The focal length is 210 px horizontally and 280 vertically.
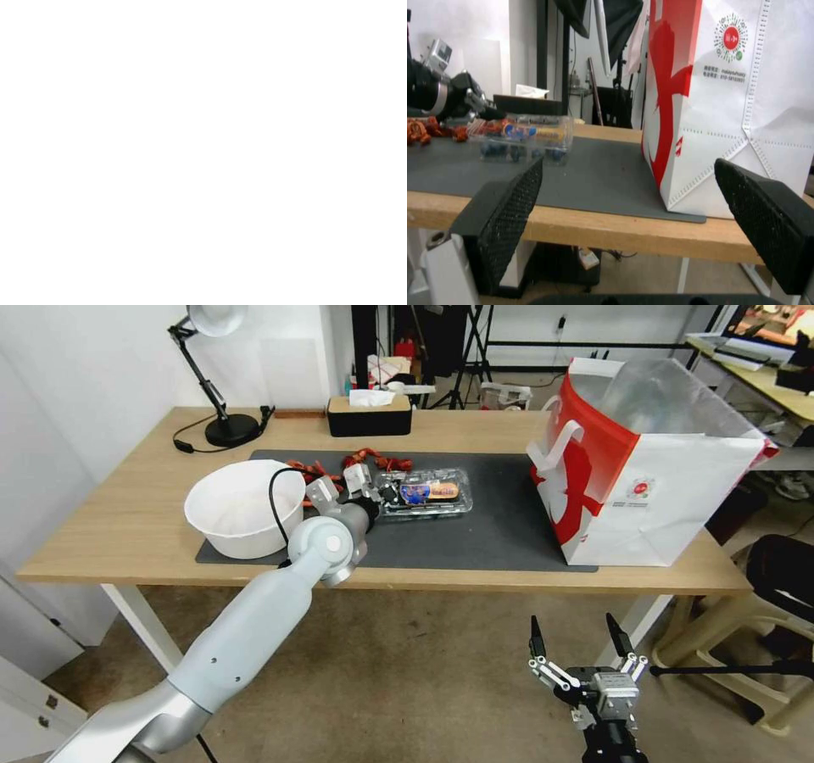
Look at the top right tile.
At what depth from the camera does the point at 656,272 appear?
136.3cm

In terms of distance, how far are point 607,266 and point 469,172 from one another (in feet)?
3.748

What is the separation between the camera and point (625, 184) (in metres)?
0.370

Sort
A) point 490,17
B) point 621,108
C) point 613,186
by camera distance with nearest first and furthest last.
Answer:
1. point 613,186
2. point 490,17
3. point 621,108

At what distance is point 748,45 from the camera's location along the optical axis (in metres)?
0.251

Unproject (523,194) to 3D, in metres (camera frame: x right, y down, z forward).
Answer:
(-0.041, 0.014, 0.096)

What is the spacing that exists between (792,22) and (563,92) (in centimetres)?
139.1

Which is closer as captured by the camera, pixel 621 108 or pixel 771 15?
pixel 771 15

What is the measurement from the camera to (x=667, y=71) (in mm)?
309

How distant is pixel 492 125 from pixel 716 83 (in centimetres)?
41.7

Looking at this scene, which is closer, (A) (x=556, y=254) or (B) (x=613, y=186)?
(B) (x=613, y=186)

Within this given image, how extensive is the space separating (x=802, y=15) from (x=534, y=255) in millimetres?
1381

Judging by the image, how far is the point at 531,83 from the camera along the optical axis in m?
1.058

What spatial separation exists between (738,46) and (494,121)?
447 mm

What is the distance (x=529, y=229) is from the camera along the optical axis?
254 millimetres

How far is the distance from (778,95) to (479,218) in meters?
0.325

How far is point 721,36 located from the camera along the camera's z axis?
25.0 cm

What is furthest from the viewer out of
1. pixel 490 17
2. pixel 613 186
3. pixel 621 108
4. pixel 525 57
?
pixel 621 108

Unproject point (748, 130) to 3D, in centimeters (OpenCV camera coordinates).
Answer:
(17.9, -2.3, 26.6)

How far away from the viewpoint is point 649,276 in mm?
1329

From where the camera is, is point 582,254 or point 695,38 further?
point 582,254

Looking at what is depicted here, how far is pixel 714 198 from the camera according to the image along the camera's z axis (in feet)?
0.933

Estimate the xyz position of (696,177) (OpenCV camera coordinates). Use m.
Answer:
(0.117, 0.024, 0.281)
